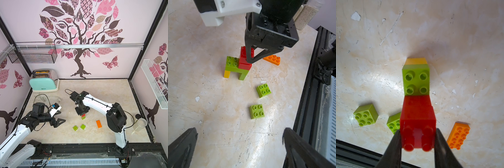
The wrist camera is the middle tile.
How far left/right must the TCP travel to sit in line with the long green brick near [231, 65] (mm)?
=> Left: 17 mm
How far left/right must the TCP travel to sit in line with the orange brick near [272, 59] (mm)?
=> Right: 130 mm
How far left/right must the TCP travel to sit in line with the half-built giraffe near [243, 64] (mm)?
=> Right: 12 mm
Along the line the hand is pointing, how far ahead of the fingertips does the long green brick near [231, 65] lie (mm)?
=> 171 mm
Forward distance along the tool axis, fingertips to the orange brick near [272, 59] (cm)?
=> 28.7 cm
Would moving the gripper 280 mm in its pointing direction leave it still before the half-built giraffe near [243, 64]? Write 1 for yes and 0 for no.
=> 0
